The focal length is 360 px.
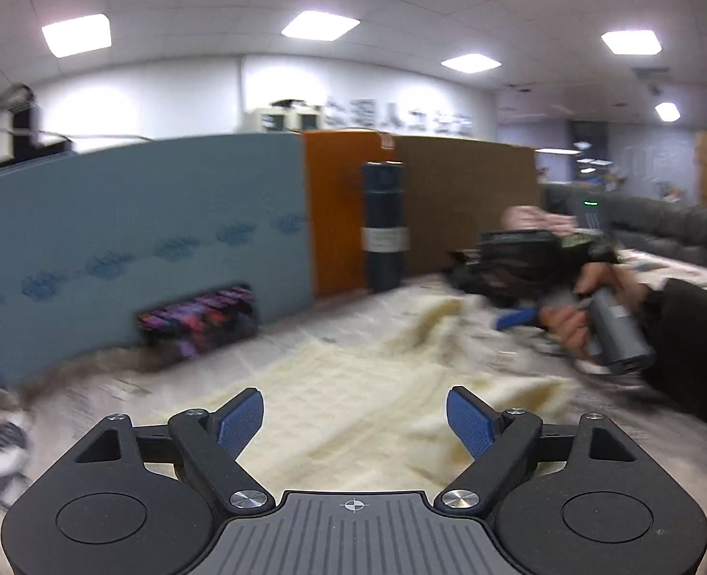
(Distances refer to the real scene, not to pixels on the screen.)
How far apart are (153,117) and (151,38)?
2.900 ft

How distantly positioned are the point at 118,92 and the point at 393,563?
424.3 cm

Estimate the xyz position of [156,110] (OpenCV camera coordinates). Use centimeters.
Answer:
(-205.7, -187.3, 305.4)

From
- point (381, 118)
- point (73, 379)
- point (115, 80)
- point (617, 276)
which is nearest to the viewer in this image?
point (617, 276)

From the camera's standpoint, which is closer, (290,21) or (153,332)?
(153,332)

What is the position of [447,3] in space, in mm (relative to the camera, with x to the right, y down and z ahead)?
(828, -2569, 2424)

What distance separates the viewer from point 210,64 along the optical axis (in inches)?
127.29

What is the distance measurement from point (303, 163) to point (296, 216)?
0.08 metres

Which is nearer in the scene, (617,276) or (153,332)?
(617,276)

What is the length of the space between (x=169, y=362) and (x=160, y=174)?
0.22 metres

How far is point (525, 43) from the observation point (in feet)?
10.07

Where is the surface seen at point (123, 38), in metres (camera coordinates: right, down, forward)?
(-2.097, -2.305, 2.209)

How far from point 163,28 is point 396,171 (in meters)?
3.32

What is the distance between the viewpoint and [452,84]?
484.0 cm

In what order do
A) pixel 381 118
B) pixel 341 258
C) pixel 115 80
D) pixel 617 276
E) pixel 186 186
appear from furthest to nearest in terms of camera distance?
pixel 381 118 → pixel 115 80 → pixel 341 258 → pixel 186 186 → pixel 617 276

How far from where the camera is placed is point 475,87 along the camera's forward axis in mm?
5080

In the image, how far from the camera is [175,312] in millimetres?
402

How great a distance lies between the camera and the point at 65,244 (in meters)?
0.30

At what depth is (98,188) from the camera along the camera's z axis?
32.0 centimetres

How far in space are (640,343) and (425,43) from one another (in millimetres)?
4347

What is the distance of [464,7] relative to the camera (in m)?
2.47

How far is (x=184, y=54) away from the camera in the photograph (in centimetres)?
297.4

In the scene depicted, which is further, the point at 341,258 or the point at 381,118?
the point at 381,118
